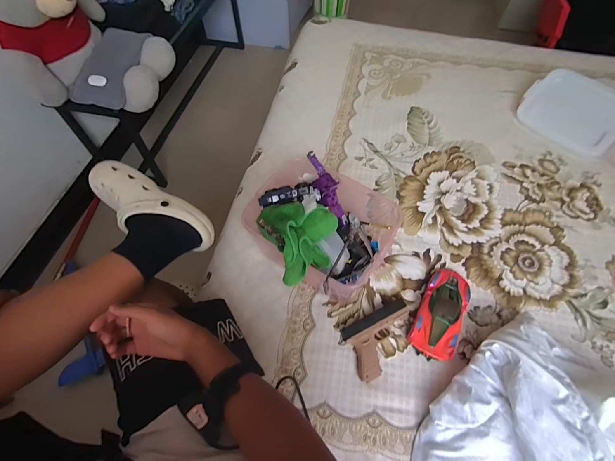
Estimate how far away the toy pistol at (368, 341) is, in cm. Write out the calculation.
Endpoints: (342, 340), (406, 304)
Actual size: about 14.2 cm
Size in pixels = sqrt((406 - 342)^2 + (340 - 304)^2) = 73 px
Focal length: about 320 px
Depth = focal length * actual size / size in pixels = 320 * 14.2 / 73 = 62.2 cm
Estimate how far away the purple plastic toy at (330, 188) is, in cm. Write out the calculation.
Endpoints: (309, 151), (344, 225)
Actual size: about 16.5 cm
Size in pixels = sqrt((344 - 309)^2 + (225 - 151)^2) = 82 px
Depth = focal length * actual size / size in pixels = 320 * 16.5 / 82 = 64.4 cm
